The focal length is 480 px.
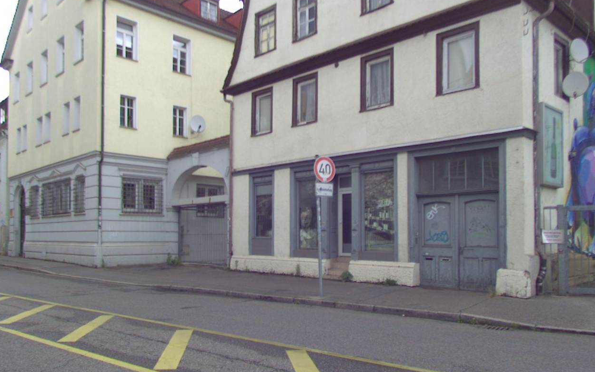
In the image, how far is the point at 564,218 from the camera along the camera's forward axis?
11.2 meters

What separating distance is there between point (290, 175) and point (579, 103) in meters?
8.29

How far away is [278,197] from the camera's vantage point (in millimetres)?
15917

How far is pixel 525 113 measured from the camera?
11.2 meters

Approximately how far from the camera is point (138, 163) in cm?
1978

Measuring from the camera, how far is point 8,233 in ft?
85.8

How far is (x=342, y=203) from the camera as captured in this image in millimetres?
14987

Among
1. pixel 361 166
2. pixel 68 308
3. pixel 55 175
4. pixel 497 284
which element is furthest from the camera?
pixel 55 175

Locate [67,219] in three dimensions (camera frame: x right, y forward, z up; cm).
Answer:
(-1021, 2024, -141)

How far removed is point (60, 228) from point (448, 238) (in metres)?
16.8

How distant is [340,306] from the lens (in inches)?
396

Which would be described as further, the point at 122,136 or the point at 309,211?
the point at 122,136

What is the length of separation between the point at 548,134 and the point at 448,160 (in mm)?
2199

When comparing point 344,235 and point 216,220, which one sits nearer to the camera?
point 344,235

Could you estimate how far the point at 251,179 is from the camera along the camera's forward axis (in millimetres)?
16957

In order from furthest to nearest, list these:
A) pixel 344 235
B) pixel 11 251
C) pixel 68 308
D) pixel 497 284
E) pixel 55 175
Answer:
pixel 11 251
pixel 55 175
pixel 344 235
pixel 497 284
pixel 68 308

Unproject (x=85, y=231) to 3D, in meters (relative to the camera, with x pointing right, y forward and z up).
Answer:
(-8.73, 18.84, -1.79)

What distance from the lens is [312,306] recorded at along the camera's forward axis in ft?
34.3

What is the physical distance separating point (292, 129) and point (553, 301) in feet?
28.8

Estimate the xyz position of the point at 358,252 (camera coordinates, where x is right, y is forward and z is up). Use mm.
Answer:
(1717, 13760, -1868)

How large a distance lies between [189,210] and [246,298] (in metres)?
10.7

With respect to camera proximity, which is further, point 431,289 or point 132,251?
point 132,251

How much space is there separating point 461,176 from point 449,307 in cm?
649
